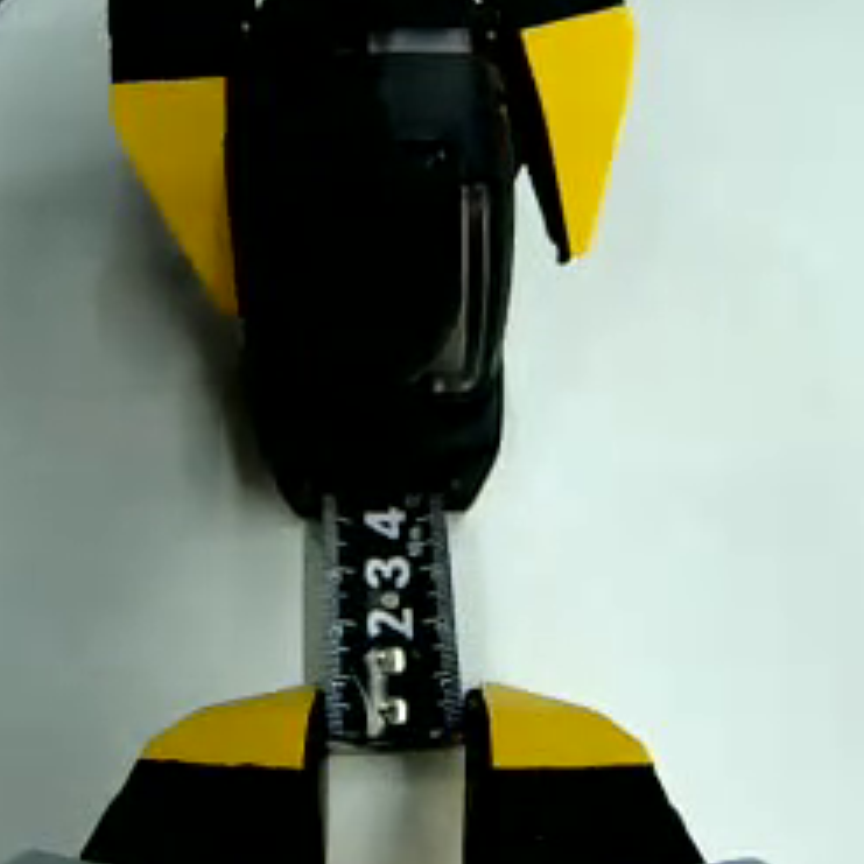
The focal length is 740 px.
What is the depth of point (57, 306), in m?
0.183
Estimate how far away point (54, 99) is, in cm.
25.5
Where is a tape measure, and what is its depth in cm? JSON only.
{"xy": [383, 666], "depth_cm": 11.8}
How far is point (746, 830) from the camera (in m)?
0.103
